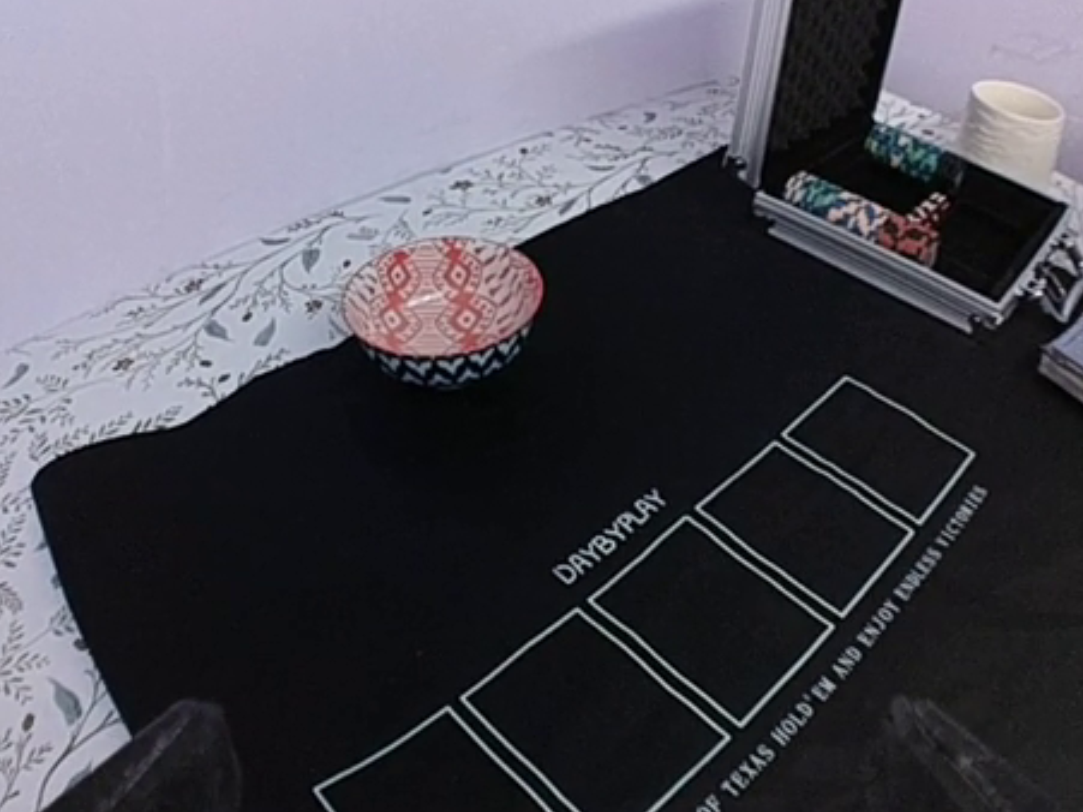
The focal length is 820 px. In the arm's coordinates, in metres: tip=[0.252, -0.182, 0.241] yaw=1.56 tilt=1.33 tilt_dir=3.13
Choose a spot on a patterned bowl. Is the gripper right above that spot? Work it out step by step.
Patterned bowl: at (438, 308)
Going straight down, the gripper lands: below the image
Gap right in the image ~ -0.076 m
Gap up in the image ~ 0.376 m
Image right, in the arm's axes = (cos(yaw), sin(yaw)) = (cos(1.56), sin(1.56)) = (0.011, 1.000)
Image up, in the arm's axes = (-sin(yaw), cos(yaw)) = (-1.000, 0.011)
Move = gap right * image right + gap up * image up = -0.076 * (0.011, 1.000) + 0.376 * (-1.000, 0.011) = (-0.377, -0.072) m
New position = tip + move = (0.252, -0.182) + (-0.377, -0.072) = (-0.125, -0.254) m
Length of the move = sqrt((-0.377)**2 + (-0.072)**2) = 0.384 m
Lined up (within 0.02 m)? 0.384 >= 0.02, so no
